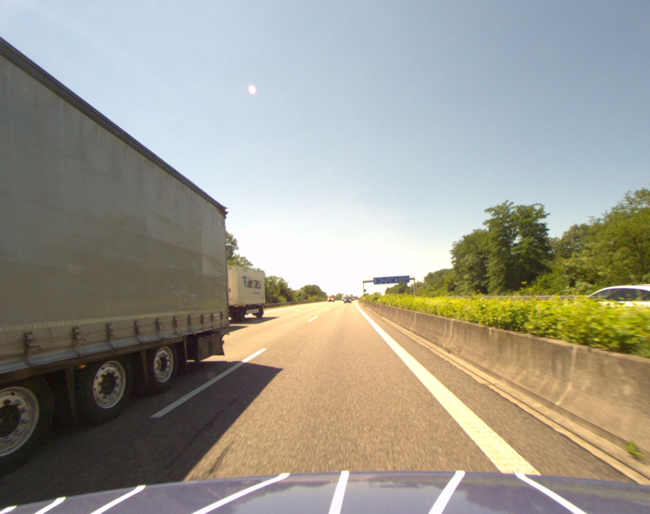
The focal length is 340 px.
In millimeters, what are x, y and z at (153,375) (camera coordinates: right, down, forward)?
(-2690, 1859, 5305)

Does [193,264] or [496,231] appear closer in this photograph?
[193,264]

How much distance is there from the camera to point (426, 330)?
11609 millimetres

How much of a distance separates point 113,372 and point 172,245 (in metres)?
2.47

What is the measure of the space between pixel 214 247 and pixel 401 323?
11.2 m

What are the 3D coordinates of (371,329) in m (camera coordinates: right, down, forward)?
(2.31, 3.58, 16.28)

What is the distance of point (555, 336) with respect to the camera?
4.72m

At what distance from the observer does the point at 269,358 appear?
934 centimetres

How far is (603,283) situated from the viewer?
38876 millimetres

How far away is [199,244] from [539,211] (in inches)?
2241

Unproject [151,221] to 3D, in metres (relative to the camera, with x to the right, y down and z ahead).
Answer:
(-2.68, -0.51, 5.60)

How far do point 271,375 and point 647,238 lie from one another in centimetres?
4475

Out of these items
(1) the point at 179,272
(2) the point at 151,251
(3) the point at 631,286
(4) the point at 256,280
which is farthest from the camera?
(3) the point at 631,286

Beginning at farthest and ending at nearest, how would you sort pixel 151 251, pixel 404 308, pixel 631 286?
pixel 631 286 → pixel 404 308 → pixel 151 251

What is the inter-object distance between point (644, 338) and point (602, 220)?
4578cm

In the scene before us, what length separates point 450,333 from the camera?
8793 mm

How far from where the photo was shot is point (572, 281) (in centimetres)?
3903

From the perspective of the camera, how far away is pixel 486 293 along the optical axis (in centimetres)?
6128

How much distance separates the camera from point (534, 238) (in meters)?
51.8

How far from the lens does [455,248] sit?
74.7 metres

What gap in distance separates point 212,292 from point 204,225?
1448mm

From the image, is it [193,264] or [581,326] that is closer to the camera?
[581,326]

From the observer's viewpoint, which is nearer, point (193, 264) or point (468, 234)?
point (193, 264)
